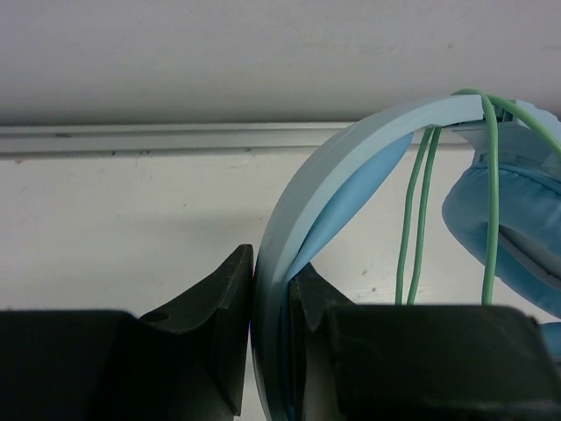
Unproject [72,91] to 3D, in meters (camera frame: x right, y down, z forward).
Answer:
(-0.280, -0.164, 0.450)

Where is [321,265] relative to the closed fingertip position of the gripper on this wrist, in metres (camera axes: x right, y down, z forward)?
(0.059, 0.053, 0.324)

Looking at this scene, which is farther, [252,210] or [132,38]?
[252,210]

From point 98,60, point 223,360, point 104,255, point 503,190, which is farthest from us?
point 104,255

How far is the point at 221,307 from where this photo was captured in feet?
0.26

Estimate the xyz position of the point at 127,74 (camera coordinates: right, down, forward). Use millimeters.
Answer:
(-197, -178, 430)

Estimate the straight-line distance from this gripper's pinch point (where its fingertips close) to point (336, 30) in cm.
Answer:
33.6

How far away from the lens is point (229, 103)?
1.650ft

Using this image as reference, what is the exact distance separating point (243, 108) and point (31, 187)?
308mm

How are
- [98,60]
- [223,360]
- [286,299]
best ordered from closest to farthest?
[223,360] → [286,299] → [98,60]

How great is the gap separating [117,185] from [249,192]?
18.0cm

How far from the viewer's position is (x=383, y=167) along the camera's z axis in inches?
4.94

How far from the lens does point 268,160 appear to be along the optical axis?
0.50m

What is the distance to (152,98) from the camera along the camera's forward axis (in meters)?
0.48

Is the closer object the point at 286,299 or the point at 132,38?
the point at 286,299

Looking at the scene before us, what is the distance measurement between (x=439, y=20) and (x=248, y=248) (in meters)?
0.39

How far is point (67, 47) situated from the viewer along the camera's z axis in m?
0.38

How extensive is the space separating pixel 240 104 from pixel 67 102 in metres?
0.24

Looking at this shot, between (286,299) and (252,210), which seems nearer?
(286,299)

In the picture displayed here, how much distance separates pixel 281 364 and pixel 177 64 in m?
0.41

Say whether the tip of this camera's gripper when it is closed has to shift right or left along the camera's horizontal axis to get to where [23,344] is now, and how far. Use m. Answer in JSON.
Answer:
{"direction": "left", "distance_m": 0.019}

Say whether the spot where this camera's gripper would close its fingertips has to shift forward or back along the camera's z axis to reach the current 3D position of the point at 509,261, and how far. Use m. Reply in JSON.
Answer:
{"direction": "forward", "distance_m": 0.038}

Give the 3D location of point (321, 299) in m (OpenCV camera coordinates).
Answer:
(0.010, 0.021, 0.085)

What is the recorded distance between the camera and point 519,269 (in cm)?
18.5

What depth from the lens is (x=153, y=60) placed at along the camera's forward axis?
411 millimetres

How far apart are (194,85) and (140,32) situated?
0.10m

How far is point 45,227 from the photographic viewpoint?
0.44 m
